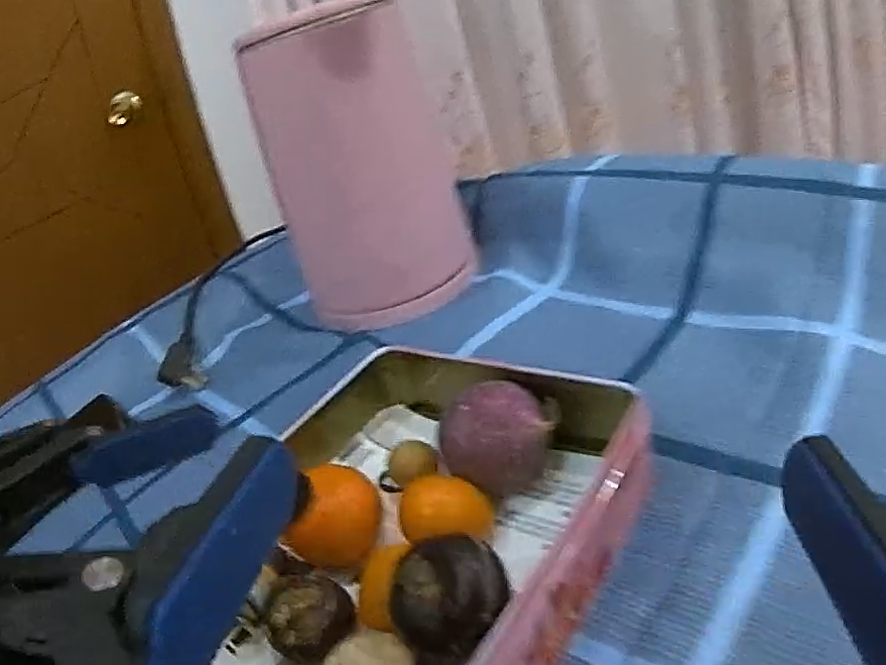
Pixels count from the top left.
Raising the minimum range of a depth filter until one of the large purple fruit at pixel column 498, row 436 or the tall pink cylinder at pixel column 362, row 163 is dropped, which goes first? the large purple fruit
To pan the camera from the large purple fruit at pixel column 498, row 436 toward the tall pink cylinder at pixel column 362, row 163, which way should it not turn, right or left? right
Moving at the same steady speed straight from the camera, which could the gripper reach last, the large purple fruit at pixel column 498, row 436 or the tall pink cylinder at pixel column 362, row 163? the tall pink cylinder
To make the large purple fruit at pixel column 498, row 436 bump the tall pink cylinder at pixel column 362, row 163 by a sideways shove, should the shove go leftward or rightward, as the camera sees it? leftward
